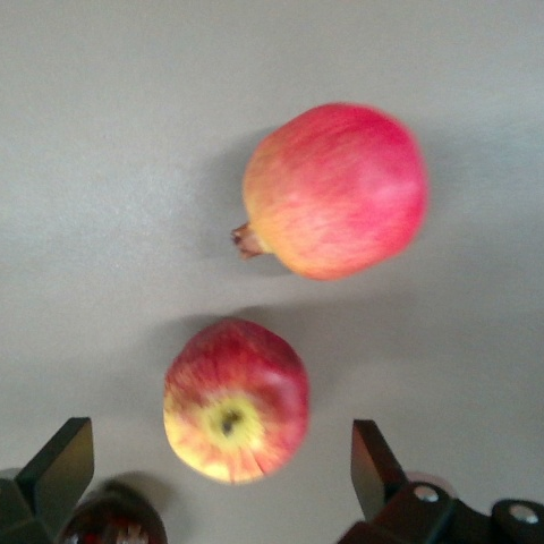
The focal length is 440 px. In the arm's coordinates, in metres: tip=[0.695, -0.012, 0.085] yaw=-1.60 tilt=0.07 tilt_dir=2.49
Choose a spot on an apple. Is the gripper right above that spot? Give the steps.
Apple: at (236, 400)
Spot straight below the gripper: (228, 412)
Offset right in the picture ≈ 0.004 m
Offset up in the picture ≈ 0.006 m
Picture right, in the arm's axes = (cos(yaw), sin(yaw)) = (cos(-1.60), sin(-1.60)) = (-0.029, -1.000)
Picture up, in the arm's axes = (-sin(yaw), cos(yaw)) = (1.000, -0.029)
Move = offset right · picture right + offset up · picture up = 0.004 · (-0.029, -1.000) + 0.006 · (1.000, -0.029) = (0.006, -0.004) m
Goal = tip + move = (0.695, -0.012) + (0.006, -0.004) = (0.701, -0.016) m
Length of the move = √(0.006² + (-0.004)²) = 0.007 m
Lined up (within 0.02 m)? 0.007 < 0.02, so yes
